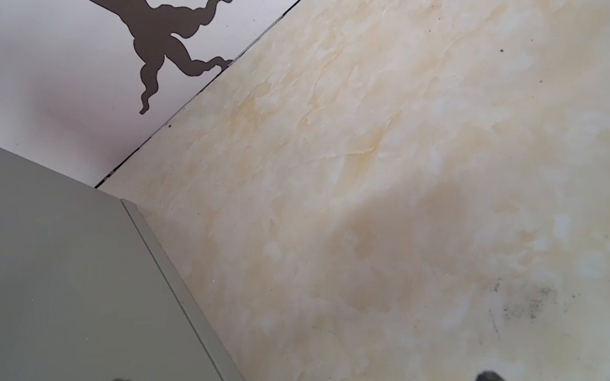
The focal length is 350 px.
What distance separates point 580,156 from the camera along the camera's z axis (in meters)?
0.192

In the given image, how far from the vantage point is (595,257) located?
17.1cm

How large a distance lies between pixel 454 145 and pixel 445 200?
0.039 metres

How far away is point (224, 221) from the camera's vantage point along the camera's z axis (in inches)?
14.84

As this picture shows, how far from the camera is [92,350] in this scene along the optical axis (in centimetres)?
21.3

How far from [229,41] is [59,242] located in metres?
0.365

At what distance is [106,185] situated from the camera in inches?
25.87

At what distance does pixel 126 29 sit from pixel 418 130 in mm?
472

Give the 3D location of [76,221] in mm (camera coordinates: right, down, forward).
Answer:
(-243, 31, 368)

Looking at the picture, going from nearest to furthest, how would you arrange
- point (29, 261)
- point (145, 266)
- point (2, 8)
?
point (29, 261), point (145, 266), point (2, 8)

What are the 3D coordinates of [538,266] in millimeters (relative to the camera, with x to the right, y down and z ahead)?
(123, 38, 184)

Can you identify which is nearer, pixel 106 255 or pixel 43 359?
pixel 43 359

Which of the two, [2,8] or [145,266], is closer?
[145,266]

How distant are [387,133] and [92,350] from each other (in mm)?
250

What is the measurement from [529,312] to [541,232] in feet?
0.133

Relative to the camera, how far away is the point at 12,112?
0.593 m

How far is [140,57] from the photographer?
55.4 centimetres

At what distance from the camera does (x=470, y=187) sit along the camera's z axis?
22.3cm

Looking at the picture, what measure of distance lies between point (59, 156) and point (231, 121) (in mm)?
438

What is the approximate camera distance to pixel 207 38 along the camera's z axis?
537 millimetres

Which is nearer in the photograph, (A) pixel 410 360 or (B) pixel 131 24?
(A) pixel 410 360

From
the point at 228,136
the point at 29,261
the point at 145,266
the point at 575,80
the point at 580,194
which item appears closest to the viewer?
the point at 580,194

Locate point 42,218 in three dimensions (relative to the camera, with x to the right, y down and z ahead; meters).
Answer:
(-0.248, 0.025, 0.325)
